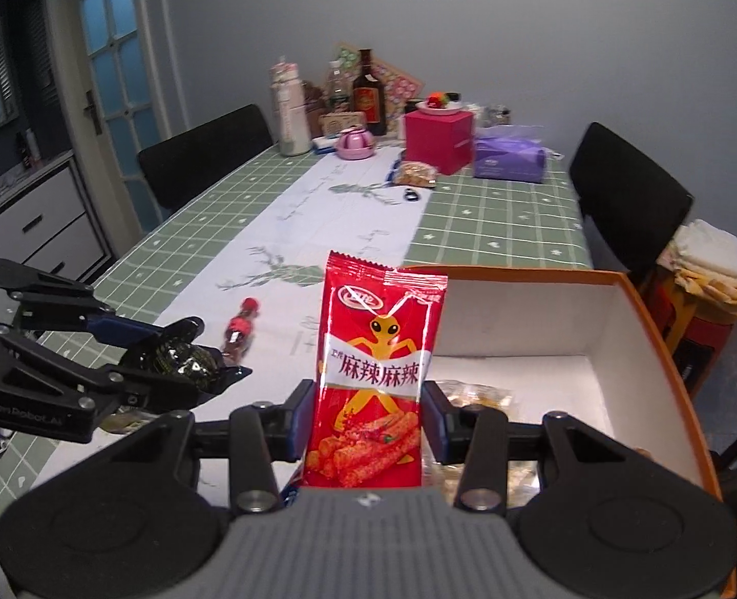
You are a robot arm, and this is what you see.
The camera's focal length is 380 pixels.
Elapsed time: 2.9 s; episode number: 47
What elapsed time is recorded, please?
2.9 s
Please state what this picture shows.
The picture shows a gripper holding a red snack packet with Chinese lettering in front of a table covered with a green and white cloth.
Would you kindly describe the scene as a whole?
A red packet is held upright between the jaws of a gripper in the foreground, with an open white box with orange-brown edges behind it and another black robotic arm on the left. Beyond them, a table with a green and white covering holds bottles, a pink box and a purple package at its far end. Black chairs stand on either side of the table, and a door with blue panes is visible on the left.
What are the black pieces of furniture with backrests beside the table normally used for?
They are normally used for sitting.
Please report the distance between the lens and the box seen at (641, 315). Use inches. Answer in a sentence.
Looking through the camera, the box seen at (641, 315) is about 10.4 in away.
How far is the spot at pixel (601, 77) from where the picture was taken (inches)? Answer in a sentence.
From where the picture was taken, the spot at pixel (601, 77) is about 29.0 in away.
How far does the spot at pixel (458, 112) lie from the point of view of this shot (inches)? Answer in a sentence.
The spot at pixel (458, 112) sits 29.2 in from the camera.
How far does the camera sit from the point seen at (181, 361) (inches)? Answer in a sentence.
The point seen at (181, 361) appears at a camera distance of 7.2 in.
